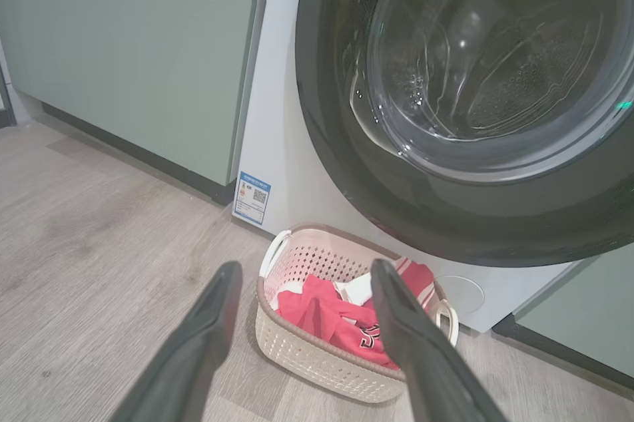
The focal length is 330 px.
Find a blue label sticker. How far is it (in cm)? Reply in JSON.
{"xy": [252, 188], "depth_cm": 68.1}
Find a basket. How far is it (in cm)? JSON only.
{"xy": [314, 250], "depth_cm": 64.0}
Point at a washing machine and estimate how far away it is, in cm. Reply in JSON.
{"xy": [495, 132], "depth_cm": 48.9}
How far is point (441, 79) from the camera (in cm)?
48.2
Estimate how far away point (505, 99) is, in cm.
46.3
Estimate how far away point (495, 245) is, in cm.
44.3
